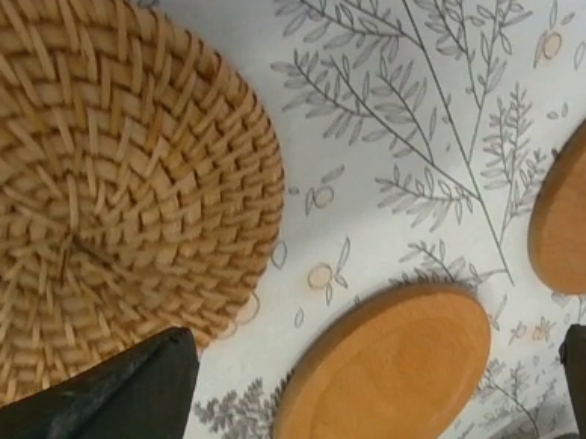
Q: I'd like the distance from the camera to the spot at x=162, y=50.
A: It's roughly 0.129 m from the lens.
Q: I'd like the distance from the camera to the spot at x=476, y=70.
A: It's roughly 0.179 m from the lens.
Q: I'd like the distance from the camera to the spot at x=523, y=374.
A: It's roughly 0.280 m from the lens.
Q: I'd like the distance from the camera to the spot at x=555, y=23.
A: It's roughly 0.184 m from the lens.
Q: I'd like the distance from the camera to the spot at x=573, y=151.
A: It's roughly 0.212 m from the lens.
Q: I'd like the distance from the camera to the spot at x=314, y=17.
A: It's roughly 0.149 m from the lens.
